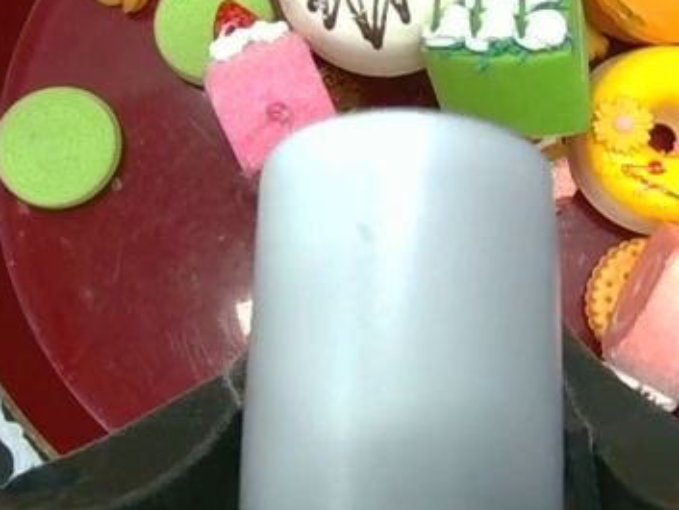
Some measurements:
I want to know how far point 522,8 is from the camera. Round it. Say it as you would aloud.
twenty-three centimetres
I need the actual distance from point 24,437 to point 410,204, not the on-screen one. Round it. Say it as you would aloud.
twenty-six centimetres
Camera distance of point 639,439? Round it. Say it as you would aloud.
eight centimetres
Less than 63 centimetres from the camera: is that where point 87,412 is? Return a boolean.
true
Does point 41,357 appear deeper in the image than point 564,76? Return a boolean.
true
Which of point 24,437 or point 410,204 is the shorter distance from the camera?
point 410,204
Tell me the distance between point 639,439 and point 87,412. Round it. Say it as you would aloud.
twenty-six centimetres
